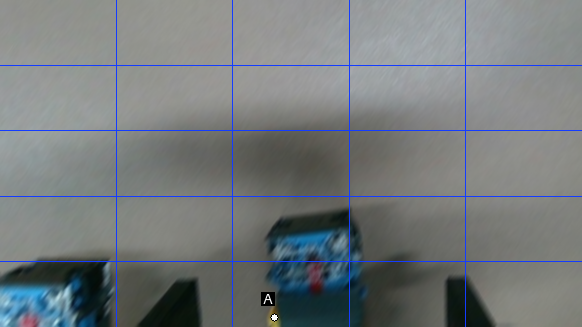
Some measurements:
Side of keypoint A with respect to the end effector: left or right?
Left
